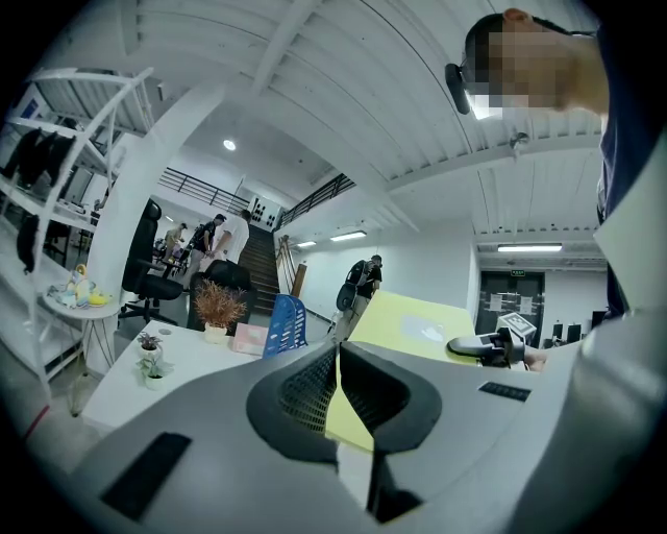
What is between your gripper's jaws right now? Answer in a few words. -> A thin yellow sheet or panel.
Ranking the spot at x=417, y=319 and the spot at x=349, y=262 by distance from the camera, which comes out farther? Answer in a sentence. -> Between the spot at x=417, y=319 and the spot at x=349, y=262, the greater distance from the camera belongs to the spot at x=349, y=262.
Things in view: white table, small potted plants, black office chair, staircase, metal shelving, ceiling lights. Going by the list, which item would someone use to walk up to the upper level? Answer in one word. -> Staircase
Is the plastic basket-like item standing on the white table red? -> No, the plastic item standing on the white table is blue.
